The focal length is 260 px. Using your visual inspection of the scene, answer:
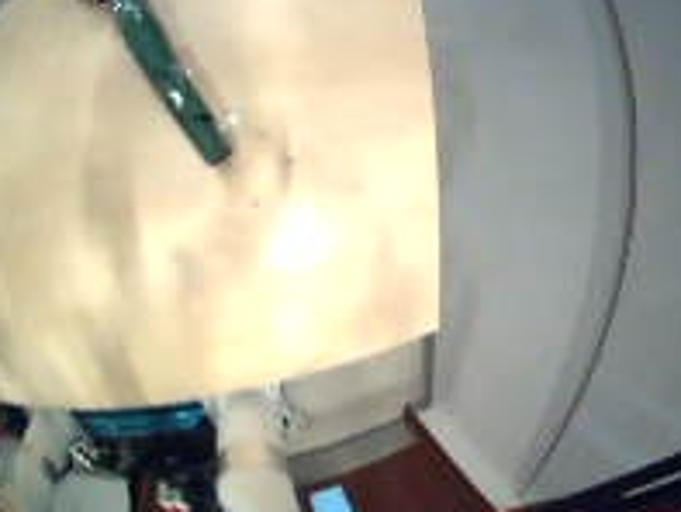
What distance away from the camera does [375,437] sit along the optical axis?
4.707ft

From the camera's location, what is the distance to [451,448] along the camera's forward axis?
3.817 feet

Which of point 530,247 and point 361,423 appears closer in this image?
point 530,247

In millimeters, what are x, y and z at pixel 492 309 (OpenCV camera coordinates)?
(573, 212, 878)

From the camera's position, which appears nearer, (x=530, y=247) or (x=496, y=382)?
(x=530, y=247)

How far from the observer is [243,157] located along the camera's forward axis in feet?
0.919

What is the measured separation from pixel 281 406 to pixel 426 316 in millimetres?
299

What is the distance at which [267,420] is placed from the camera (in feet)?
1.149

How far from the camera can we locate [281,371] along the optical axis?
0.364m

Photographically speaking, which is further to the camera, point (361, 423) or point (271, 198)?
point (361, 423)

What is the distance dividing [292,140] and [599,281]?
2.534 feet

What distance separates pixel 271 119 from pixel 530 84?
0.713 meters

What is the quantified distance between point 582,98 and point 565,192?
9.83 inches

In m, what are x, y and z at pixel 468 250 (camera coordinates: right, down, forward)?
(0.500, -0.017, 0.941)

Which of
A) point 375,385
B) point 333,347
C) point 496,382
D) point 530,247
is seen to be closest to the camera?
point 333,347

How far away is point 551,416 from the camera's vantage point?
2.117 feet

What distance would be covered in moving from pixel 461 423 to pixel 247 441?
1.388 meters

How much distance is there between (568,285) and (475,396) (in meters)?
0.775

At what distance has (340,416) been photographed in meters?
1.395

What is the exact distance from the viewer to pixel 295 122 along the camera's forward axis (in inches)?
11.24

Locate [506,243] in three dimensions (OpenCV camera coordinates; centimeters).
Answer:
(54.9, -3.5, 75.5)

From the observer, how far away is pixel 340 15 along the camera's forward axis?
0.844 ft

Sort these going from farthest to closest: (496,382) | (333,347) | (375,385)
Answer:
(375,385) > (496,382) > (333,347)
